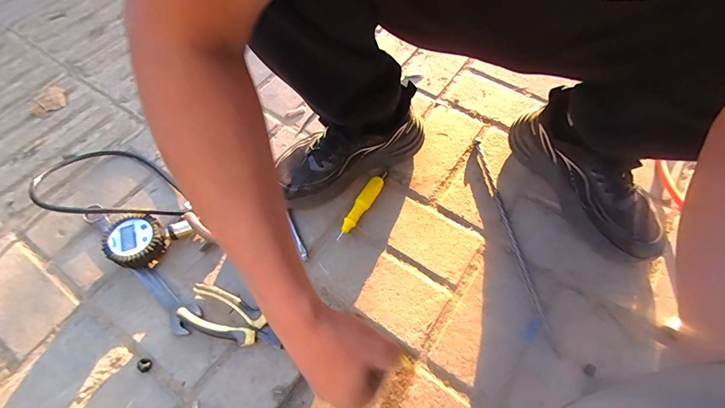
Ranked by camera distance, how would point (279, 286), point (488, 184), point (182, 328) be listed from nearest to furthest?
point (279, 286) → point (182, 328) → point (488, 184)

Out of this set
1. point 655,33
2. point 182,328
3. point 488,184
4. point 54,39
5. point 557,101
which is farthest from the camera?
point 54,39

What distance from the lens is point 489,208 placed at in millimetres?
557

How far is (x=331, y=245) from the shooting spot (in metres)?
0.535

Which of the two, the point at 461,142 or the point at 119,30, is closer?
the point at 461,142

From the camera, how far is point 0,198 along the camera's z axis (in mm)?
584

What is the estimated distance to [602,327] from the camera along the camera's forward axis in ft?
1.532

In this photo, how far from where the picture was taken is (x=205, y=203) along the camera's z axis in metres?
0.255

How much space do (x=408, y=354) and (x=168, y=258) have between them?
360mm

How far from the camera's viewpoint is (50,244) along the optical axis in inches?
21.40

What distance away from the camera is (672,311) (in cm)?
46.6

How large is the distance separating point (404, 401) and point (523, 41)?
1.386ft

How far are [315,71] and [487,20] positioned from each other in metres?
0.183

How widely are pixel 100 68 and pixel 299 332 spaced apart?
74.2cm

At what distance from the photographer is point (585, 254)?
1.684 feet

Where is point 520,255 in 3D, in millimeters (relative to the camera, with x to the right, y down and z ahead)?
(218, 71, 509)

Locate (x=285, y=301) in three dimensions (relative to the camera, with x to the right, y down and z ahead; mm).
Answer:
(-56, 71, 271)

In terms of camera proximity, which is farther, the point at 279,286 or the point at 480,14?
the point at 480,14

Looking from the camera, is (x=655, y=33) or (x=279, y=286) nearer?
(x=279, y=286)

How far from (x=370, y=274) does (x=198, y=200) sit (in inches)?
11.84

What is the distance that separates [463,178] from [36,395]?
629 mm

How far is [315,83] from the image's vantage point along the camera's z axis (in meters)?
0.372

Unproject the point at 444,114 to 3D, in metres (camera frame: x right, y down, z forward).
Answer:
(0.143, -0.156, 0.646)
